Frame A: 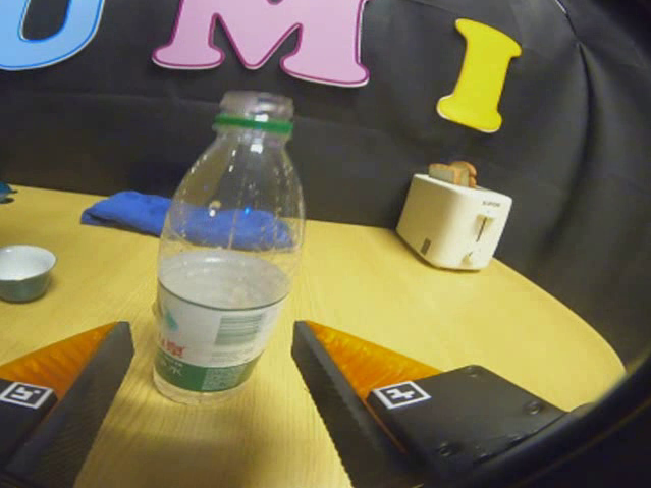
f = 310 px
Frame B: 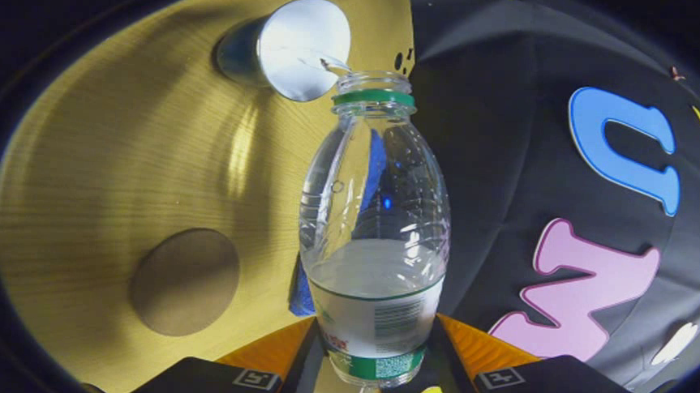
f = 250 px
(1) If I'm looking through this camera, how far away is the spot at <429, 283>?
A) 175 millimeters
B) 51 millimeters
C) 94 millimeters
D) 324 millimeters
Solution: C) 94 millimeters
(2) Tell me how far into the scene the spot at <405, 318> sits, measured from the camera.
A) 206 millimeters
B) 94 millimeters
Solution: B) 94 millimeters
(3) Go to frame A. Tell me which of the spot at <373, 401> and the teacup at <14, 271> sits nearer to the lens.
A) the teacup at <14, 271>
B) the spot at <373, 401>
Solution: B) the spot at <373, 401>
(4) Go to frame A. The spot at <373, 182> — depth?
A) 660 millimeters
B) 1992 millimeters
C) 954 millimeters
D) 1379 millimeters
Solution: A) 660 millimeters
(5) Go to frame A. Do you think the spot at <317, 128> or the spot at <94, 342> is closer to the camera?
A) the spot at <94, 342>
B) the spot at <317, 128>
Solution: A) the spot at <94, 342>
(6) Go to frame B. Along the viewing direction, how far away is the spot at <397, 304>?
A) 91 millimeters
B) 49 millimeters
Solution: A) 91 millimeters
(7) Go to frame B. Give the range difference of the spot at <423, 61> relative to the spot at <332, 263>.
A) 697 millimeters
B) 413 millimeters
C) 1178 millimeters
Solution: B) 413 millimeters
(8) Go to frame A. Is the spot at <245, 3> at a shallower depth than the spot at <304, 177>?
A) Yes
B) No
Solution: A) Yes
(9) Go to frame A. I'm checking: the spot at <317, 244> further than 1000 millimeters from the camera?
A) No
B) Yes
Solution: A) No
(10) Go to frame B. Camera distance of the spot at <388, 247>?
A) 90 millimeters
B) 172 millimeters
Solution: A) 90 millimeters
